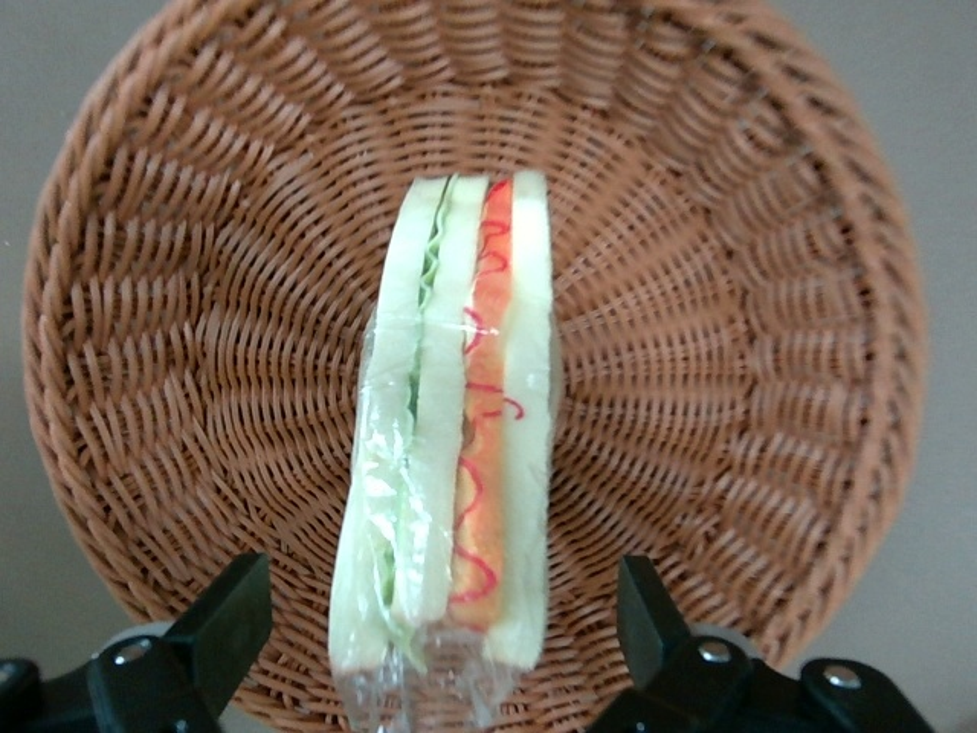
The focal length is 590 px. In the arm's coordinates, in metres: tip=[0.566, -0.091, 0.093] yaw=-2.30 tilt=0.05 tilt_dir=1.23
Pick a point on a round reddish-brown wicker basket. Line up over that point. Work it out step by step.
Round reddish-brown wicker basket: pixel (731, 304)
Spot straight below the gripper: (448, 564)
Gap right in the picture ≈ 0.100 m
Gap up in the picture ≈ 0.065 m
Picture right, in the arm's axes = (cos(yaw), sin(yaw)) = (cos(-2.30), sin(-2.30)) = (-0.666, -0.746)
Picture up, in the arm's axes = (-sin(yaw), cos(yaw)) = (0.746, -0.666)
Move = gap right × picture right + gap up × picture up = 0.100 × (-0.666, -0.746) + 0.065 × (0.746, -0.666) = (-0.018, -0.118) m
Goal = tip + move = (0.566, -0.091) + (-0.018, -0.118) = (0.548, -0.209) m
Length of the move = √((-0.018)² + (-0.118)²) = 0.119 m
Lined up before the move (within 0.02 m)? 0.119 ≥ 0.02, so no
